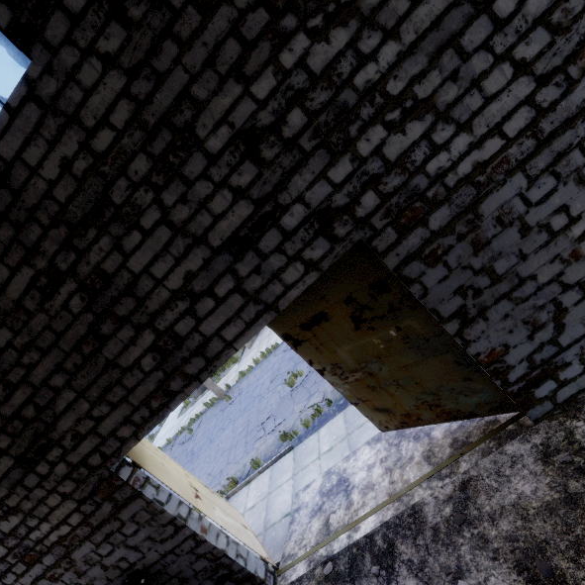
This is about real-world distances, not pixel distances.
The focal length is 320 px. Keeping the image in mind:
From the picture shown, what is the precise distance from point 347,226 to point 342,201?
31cm

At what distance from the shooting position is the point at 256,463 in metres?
10.5

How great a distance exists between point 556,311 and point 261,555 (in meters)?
6.77

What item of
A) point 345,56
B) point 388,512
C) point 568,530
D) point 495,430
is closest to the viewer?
point 345,56

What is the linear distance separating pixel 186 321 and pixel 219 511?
511 cm

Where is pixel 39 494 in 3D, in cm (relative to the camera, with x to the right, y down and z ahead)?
(-440, 349, 558)

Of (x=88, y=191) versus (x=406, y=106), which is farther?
(x=88, y=191)

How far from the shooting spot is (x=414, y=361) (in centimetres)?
531

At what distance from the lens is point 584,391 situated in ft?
15.0

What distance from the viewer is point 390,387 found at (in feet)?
19.5

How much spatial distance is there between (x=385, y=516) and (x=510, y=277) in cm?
445

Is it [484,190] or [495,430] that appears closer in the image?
[484,190]

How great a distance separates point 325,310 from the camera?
539 centimetres

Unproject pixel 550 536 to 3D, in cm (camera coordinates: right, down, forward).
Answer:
(302, 284, 379)

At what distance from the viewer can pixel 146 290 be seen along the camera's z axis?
14.2 ft

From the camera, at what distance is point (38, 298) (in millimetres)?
4425

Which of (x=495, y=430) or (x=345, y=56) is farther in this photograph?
(x=495, y=430)

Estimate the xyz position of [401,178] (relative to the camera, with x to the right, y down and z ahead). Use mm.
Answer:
(1303, -1368, 3763)

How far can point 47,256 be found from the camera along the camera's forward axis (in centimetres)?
423

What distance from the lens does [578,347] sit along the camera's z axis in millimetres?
4360

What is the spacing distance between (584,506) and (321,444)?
6.05 m

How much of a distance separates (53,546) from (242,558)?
348 centimetres

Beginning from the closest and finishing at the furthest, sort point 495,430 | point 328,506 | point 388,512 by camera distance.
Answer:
point 495,430 → point 388,512 → point 328,506
